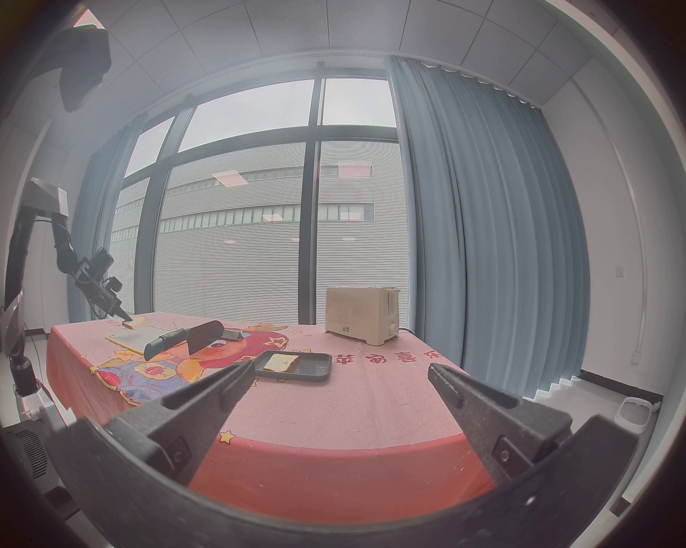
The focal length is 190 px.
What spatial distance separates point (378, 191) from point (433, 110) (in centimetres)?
74.1

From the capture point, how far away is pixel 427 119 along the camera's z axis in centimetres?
86.0

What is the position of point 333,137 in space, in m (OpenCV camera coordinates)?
(-0.057, -0.950, 1.122)

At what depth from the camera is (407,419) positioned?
19.8 cm

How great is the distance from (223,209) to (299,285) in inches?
31.21

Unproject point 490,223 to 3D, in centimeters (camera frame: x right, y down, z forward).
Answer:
(88.3, -30.0, 91.0)

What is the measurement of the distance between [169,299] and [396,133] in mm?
2101

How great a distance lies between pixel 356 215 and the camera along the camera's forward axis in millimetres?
1103

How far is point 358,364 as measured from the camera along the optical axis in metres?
0.38

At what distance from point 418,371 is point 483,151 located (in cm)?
144.5

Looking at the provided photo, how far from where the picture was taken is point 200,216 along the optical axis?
115.4 centimetres

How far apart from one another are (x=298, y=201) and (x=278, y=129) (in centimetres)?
63.4

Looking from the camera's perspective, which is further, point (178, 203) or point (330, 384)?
point (178, 203)

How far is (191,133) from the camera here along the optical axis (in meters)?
1.24

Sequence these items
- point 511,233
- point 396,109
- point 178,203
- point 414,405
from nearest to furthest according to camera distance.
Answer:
point 414,405
point 511,233
point 396,109
point 178,203

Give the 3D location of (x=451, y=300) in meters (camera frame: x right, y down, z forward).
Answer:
(0.517, 0.125, 0.802)

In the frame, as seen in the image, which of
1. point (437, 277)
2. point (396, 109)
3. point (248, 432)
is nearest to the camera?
point (248, 432)

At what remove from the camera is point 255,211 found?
3.701ft

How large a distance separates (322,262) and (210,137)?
1.55m

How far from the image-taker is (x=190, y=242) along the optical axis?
1150 mm

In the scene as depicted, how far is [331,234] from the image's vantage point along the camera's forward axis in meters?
1.10

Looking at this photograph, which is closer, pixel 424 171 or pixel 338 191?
pixel 424 171

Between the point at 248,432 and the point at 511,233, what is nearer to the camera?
the point at 248,432
